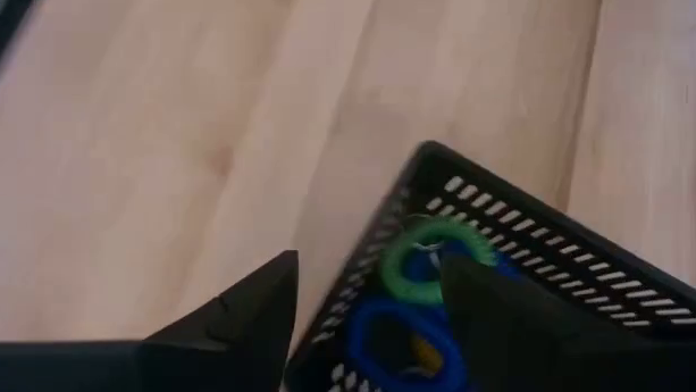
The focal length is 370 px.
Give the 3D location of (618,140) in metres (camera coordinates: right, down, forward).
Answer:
(0.160, -0.033, 0.220)

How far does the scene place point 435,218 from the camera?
182 millimetres

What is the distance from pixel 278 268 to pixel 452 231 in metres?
0.112

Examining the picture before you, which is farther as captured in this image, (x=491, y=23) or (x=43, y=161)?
(x=491, y=23)

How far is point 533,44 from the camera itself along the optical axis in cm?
23.3

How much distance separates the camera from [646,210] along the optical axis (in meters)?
0.210

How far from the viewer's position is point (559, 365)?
6.0 cm

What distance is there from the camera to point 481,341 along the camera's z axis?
0.274 feet

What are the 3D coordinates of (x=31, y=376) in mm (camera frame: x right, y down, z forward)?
(-30, 17, 34)

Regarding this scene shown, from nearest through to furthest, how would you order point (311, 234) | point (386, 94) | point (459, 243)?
point (459, 243), point (311, 234), point (386, 94)

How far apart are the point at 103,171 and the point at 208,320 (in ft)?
0.606

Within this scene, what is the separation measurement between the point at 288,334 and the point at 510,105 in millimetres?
193

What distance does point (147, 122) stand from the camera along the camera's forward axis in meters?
0.212

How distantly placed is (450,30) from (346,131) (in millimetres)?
95

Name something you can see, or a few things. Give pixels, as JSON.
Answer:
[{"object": "black mesh tray", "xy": [528, 240]}]

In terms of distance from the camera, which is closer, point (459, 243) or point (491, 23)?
point (459, 243)

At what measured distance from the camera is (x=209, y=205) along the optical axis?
0.661 feet

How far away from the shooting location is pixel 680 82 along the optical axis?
232 mm
